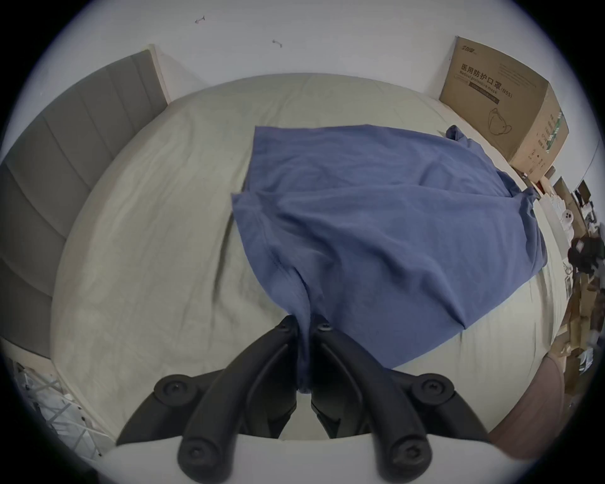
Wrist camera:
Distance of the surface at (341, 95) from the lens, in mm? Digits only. 373
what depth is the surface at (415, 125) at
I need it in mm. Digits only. 303
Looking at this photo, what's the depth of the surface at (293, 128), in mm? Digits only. 254
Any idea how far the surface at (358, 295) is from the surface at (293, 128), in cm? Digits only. 26.5
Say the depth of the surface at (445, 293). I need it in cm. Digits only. 12.2
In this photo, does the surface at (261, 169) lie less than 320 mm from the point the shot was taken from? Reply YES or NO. YES
